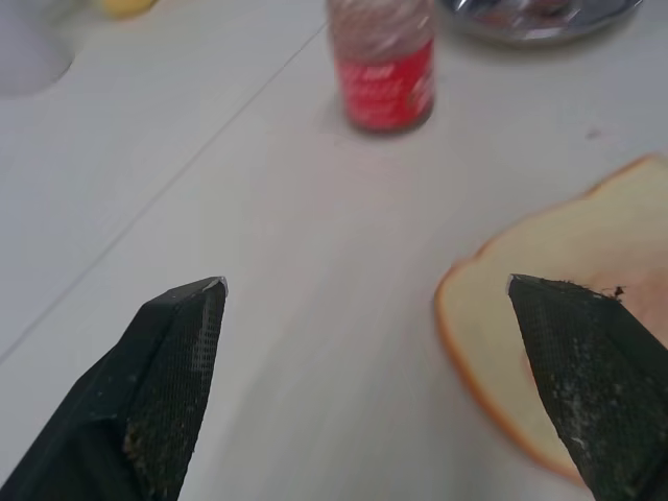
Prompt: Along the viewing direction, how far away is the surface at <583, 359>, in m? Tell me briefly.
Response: The surface at <583, 359> is at a depth of 0.073 meters.

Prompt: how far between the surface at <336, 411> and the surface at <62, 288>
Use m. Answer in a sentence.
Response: The segment joining the surface at <336, 411> and the surface at <62, 288> has a length of 0.188 meters.

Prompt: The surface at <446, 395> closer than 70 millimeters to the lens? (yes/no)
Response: No.

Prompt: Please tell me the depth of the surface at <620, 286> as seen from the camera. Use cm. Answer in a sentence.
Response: The surface at <620, 286> appears at a camera distance of 17.6 centimeters.

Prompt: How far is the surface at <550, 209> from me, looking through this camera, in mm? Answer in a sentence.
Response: From the lens, the surface at <550, 209> is about 210 millimeters away.

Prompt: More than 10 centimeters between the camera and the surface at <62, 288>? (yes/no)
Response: Yes.

